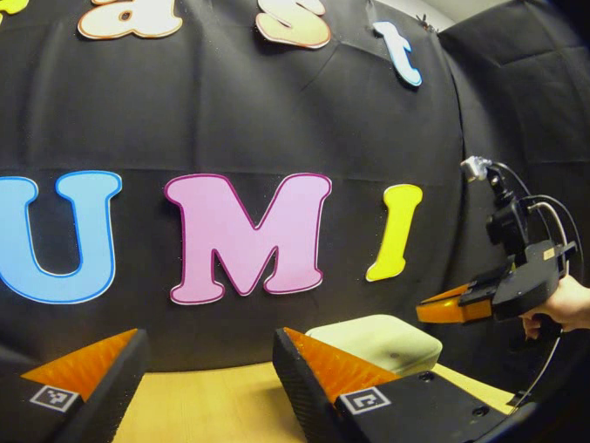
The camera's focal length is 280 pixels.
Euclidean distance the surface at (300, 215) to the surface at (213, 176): 0.21 m
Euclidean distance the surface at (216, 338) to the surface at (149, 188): 0.41 m
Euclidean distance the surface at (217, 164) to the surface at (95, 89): 0.29 m
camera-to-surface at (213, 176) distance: 0.49 m
